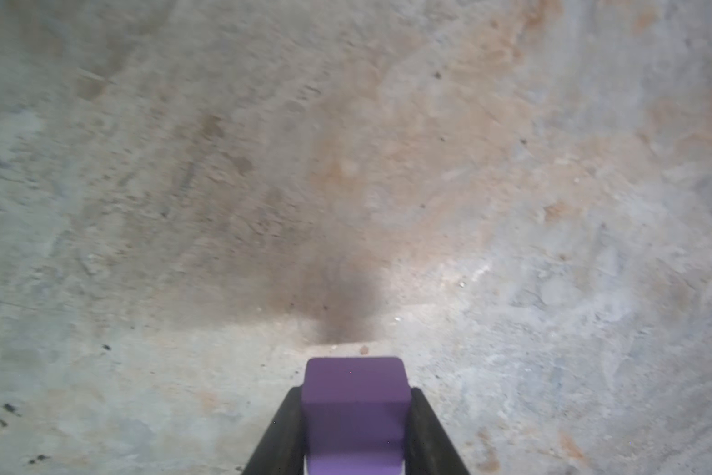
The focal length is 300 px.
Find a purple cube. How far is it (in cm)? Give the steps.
Location: (354, 390)
Endpoints: (304, 417), (406, 416)
Apparent span = sqrt((406 - 304)**2 + (417 - 416)**2) = 102 px
Real span ~ 2.7 cm
Depth = focal length * real span / apparent span = 300 * 2.7 / 102 = 7.9 cm
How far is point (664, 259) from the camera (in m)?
0.122
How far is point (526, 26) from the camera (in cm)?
9.2
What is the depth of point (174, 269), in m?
0.108
